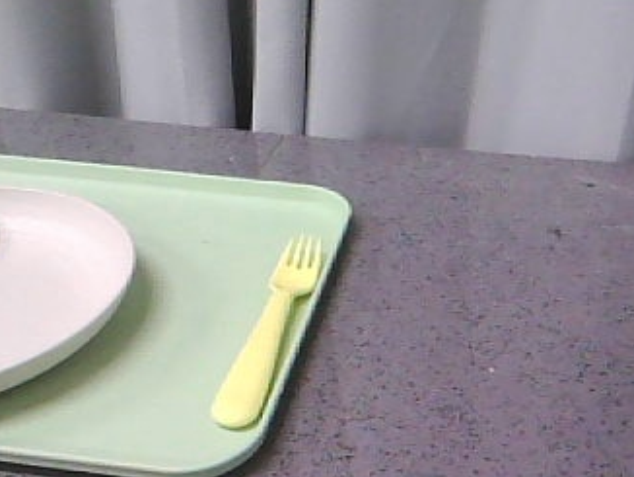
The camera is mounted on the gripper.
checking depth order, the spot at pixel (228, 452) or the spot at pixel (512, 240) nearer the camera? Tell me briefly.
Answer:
The spot at pixel (228, 452), by the look of it.
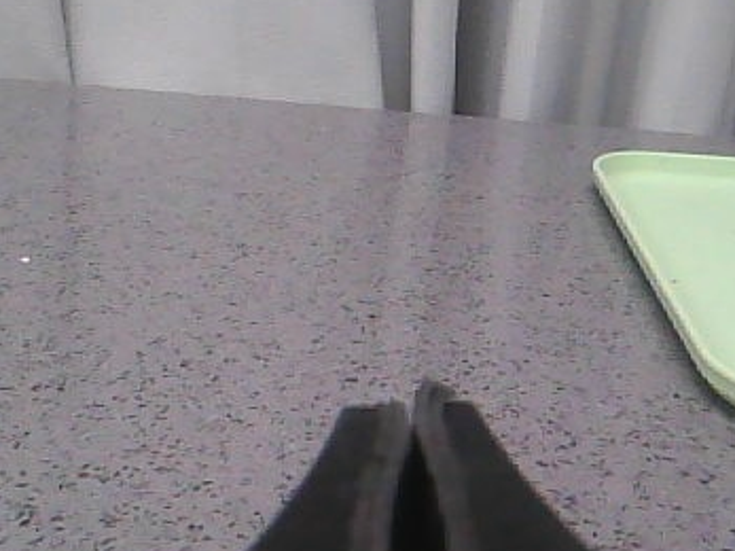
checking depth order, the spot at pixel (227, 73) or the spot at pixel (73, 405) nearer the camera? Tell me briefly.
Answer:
The spot at pixel (73, 405), by the look of it.
